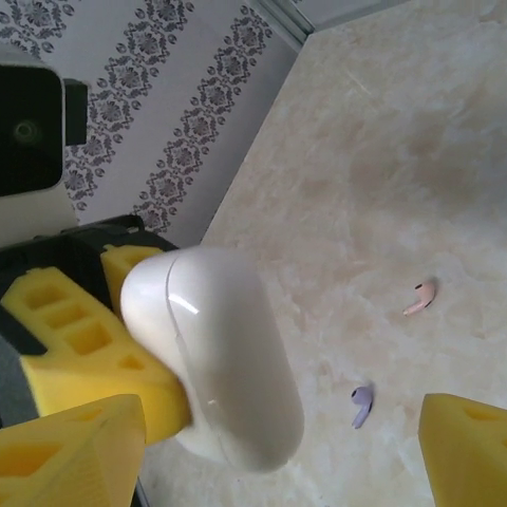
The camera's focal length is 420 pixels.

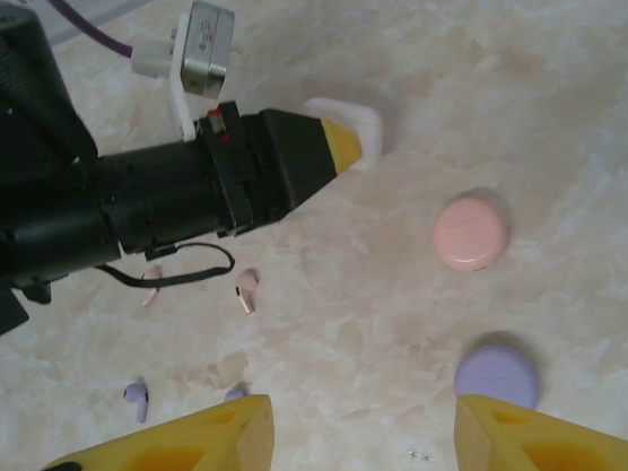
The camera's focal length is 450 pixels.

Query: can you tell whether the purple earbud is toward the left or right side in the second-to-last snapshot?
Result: Right.
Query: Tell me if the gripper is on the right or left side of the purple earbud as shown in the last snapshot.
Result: Right.
